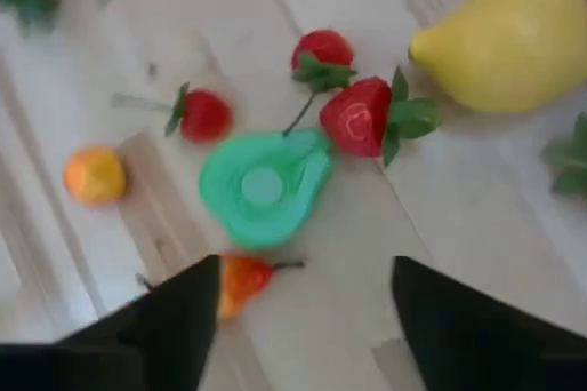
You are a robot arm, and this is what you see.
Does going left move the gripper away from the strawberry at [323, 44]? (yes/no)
yes
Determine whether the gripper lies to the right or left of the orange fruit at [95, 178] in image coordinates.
right
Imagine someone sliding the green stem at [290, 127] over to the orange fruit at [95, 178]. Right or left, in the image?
left
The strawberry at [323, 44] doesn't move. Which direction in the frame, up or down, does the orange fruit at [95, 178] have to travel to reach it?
up
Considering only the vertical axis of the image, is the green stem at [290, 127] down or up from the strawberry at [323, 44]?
down
